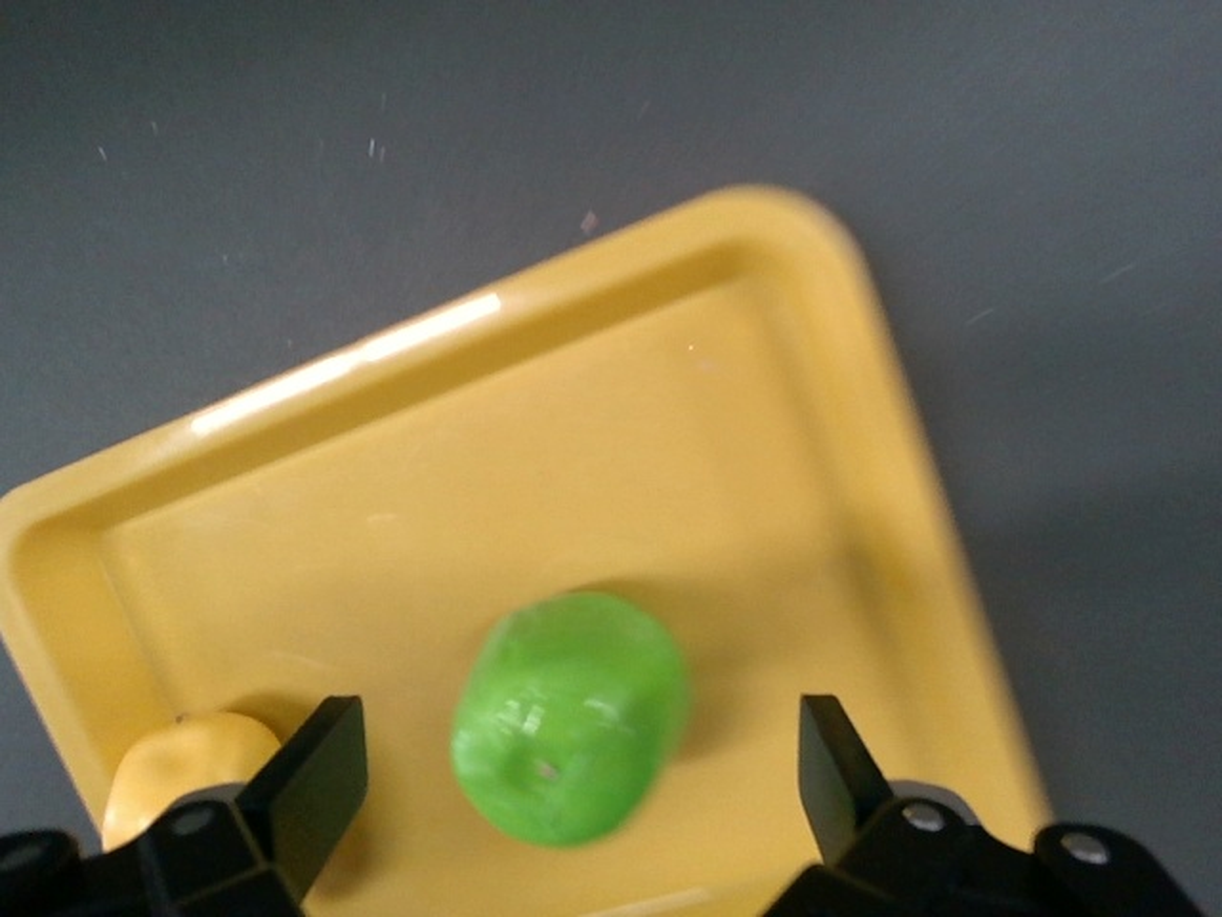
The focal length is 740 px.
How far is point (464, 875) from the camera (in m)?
0.302
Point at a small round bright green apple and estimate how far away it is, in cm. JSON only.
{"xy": [569, 717], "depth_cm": 21.3}
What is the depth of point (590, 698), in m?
0.217
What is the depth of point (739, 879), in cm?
28.9
